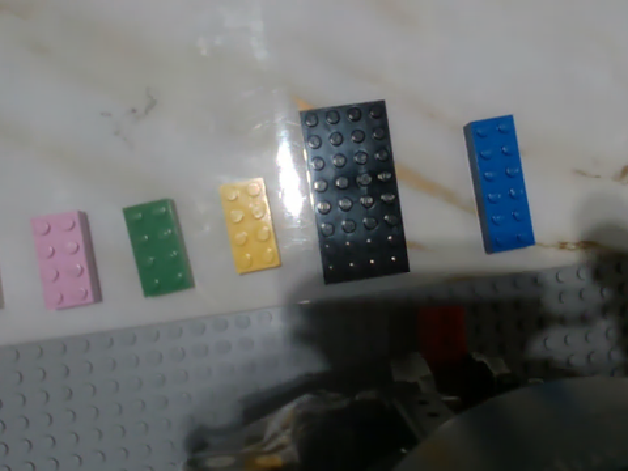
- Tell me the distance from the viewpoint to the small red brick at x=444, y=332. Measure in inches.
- 8.3 inches
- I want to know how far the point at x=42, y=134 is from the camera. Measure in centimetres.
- 21.5 centimetres
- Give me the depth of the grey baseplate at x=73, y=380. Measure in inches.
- 8.5 inches
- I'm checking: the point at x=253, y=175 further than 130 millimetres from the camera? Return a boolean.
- True
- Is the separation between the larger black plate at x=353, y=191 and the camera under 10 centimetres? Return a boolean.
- False
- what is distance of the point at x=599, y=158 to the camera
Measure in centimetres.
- 22.2 centimetres
